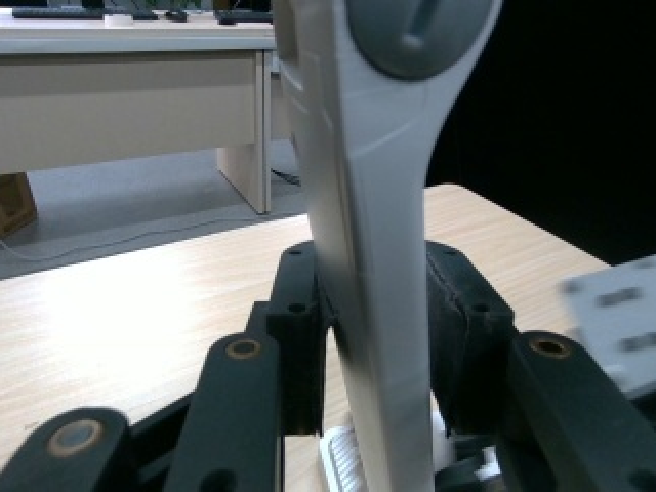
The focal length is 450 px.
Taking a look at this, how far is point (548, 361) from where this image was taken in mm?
66

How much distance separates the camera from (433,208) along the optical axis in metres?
0.659

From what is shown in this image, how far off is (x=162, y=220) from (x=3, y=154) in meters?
0.613

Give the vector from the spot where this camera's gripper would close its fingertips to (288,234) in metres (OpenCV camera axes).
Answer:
(-0.063, -0.021, 0.458)

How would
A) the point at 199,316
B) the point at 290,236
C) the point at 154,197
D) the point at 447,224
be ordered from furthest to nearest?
the point at 154,197 → the point at 447,224 → the point at 290,236 → the point at 199,316

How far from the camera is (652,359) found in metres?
0.126

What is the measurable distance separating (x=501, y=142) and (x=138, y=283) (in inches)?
48.60

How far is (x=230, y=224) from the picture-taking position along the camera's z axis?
1.879 m

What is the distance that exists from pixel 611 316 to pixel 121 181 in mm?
2349

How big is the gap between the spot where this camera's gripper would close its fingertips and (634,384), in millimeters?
82

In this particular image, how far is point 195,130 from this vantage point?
1.639 metres

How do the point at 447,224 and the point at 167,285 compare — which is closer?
the point at 167,285

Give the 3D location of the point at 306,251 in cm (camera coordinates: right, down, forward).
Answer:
(-0.5, 0.1, 11.0)

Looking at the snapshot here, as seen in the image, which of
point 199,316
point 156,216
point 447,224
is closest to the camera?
point 199,316

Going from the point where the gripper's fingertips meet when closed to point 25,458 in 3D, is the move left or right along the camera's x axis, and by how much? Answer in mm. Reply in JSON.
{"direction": "left", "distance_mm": 47}

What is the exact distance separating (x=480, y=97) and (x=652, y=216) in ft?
1.991

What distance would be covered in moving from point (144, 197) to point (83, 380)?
72.58 inches

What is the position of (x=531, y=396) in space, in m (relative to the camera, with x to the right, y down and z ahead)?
(0.029, 0.021, 0.062)

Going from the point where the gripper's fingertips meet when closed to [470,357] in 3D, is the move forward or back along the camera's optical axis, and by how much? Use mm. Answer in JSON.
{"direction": "back", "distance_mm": 36}

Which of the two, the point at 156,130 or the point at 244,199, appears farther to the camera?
the point at 244,199

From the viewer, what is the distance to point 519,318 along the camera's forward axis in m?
0.451

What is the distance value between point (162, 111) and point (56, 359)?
4.439 feet

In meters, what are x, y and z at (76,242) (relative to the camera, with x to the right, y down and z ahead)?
(-0.955, -0.012, 1.689)

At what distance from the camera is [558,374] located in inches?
2.50

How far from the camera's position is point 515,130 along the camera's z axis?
1331mm

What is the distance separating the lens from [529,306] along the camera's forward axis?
1.540ft
